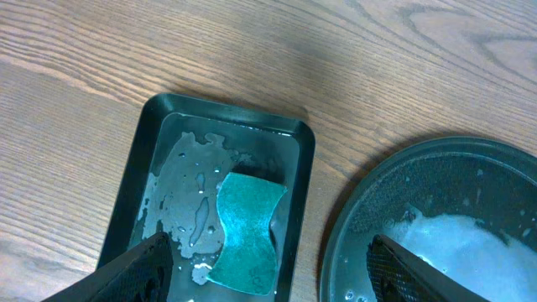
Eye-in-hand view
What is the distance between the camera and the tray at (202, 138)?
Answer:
0.323 metres.
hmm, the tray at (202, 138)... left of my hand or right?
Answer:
Left.
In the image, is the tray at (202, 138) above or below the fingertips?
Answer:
Above.
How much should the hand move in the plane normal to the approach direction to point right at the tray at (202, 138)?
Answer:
0.080 metres to the left / 0.057 metres down.
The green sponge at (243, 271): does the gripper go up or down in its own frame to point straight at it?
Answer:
Down.
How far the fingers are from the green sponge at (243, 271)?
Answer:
0.198 metres.
